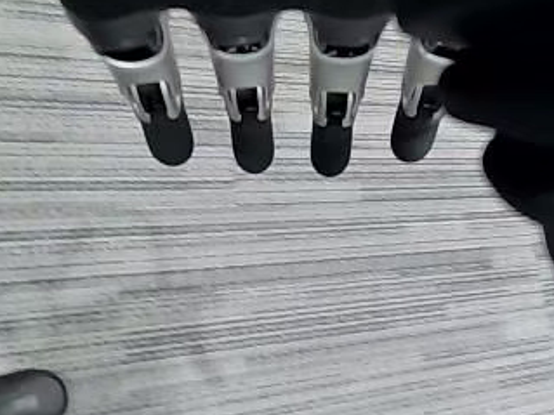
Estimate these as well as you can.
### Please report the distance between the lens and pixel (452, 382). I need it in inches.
27.4

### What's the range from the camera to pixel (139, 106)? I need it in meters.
0.156

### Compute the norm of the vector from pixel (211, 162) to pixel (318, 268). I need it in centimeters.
18.2

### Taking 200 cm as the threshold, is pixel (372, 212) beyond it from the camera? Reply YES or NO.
NO

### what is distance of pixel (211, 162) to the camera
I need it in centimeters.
66.4

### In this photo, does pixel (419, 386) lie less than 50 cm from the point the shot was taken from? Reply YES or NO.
NO

